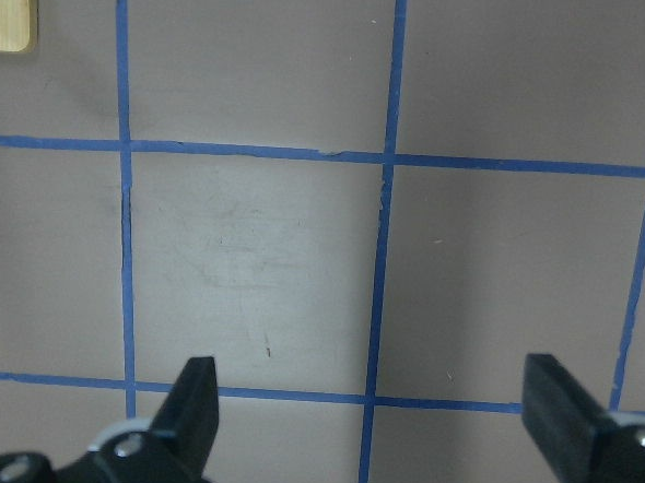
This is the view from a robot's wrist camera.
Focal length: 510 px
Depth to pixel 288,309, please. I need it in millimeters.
492 mm
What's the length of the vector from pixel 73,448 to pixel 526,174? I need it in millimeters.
525 mm
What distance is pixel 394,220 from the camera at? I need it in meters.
0.471 m
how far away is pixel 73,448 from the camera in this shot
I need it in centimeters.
53.1 cm
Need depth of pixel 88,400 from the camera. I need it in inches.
20.5 in
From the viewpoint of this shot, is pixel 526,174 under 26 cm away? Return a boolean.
false
